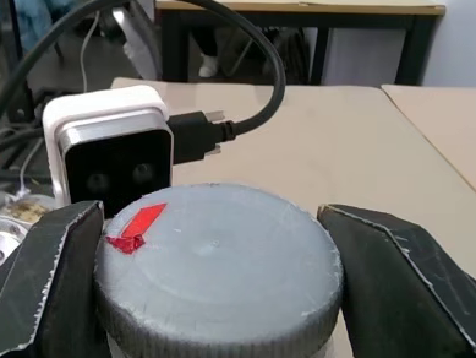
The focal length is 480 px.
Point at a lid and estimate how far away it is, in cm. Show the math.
Position in the image: (220, 281)
Opposite edges: (96, 284), (342, 284)
Span in pixels = 342 − 96 = 246 px
Actual span ≈ 4.4 cm
Distance from the camera = focal length × actual span / span in pixels = 480 × 4.4 / 246 = 8.6 cm
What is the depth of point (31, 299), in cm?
6.5
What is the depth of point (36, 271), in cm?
7.0
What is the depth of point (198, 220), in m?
0.099
